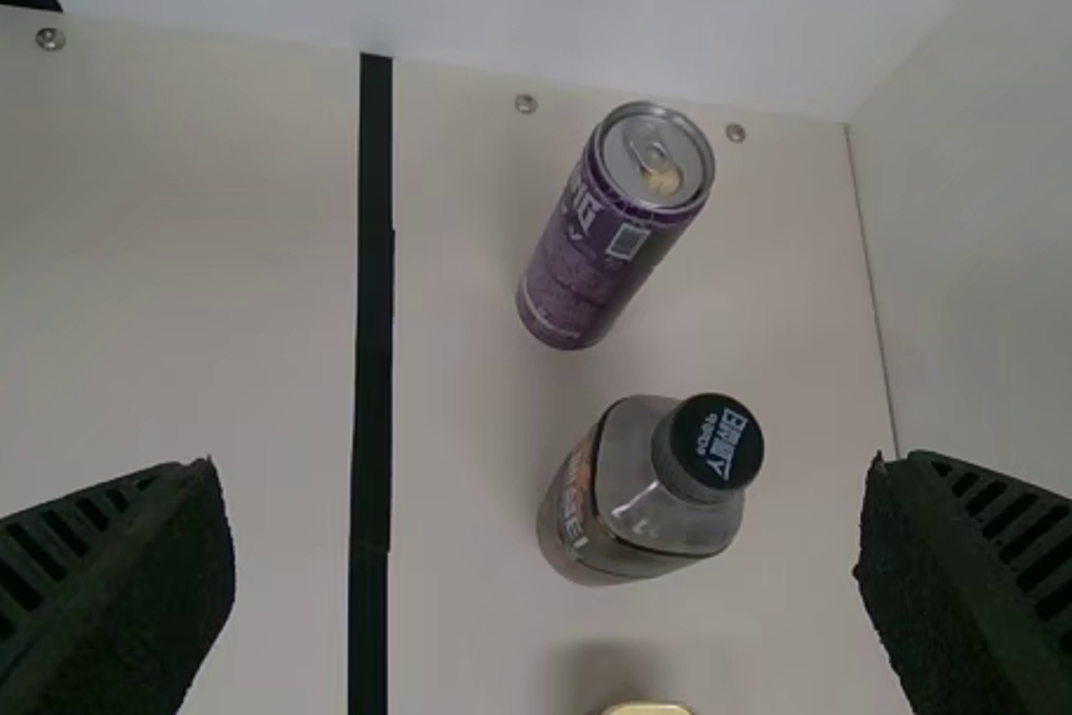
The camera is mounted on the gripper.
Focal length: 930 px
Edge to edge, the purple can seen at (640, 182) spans 53 mm.
